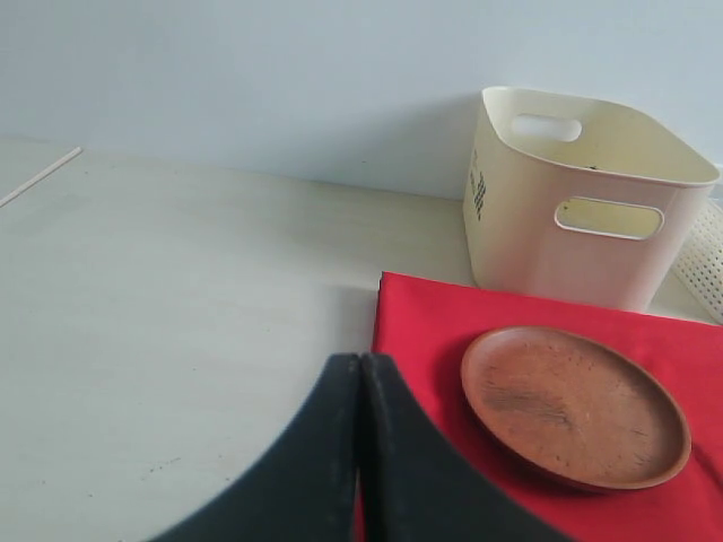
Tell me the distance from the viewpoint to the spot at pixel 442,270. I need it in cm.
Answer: ~55.2 centimetres
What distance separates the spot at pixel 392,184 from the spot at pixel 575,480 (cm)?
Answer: ~44.2 centimetres
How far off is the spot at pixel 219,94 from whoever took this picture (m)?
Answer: ~0.655 metres
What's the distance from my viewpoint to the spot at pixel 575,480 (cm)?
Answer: ~32.0 centimetres
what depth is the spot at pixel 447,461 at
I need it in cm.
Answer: ~7.7 centimetres
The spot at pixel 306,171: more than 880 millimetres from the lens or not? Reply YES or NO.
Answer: NO
